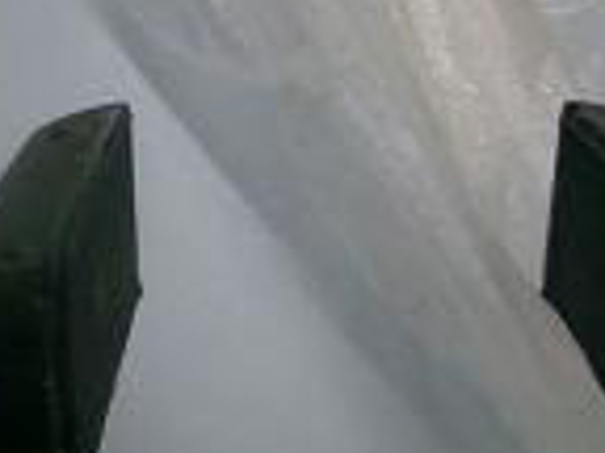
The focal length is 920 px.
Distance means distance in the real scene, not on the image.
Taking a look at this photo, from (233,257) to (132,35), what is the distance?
0.06 m

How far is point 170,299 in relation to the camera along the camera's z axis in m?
0.18

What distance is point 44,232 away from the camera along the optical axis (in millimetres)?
76

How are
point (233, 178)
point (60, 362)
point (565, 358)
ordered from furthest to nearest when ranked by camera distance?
point (233, 178) > point (565, 358) > point (60, 362)

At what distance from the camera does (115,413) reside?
17.2cm

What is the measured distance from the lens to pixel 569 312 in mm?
102

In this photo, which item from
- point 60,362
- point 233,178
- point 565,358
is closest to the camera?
point 60,362

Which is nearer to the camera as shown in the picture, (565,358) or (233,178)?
(565,358)

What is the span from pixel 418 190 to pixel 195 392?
0.06 m

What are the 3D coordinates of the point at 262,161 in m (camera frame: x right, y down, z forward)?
(-0.008, -0.013, 0.185)

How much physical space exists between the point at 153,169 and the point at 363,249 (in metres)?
0.05

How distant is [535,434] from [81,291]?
4.07 inches

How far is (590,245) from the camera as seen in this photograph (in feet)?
0.31

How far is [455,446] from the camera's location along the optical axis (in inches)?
6.36

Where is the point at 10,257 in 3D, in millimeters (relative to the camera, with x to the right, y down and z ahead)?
(-23, 2, 73)

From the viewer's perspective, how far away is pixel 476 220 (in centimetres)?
16.7

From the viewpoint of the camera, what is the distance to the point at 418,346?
0.552 ft

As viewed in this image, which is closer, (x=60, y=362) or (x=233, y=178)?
(x=60, y=362)

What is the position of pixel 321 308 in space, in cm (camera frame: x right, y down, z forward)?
(0.4, 1.5, 17.3)

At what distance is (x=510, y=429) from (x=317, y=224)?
2.03 inches

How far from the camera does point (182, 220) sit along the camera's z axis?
183 mm

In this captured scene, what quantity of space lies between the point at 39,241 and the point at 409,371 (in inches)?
4.08

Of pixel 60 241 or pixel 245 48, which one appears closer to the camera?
pixel 60 241
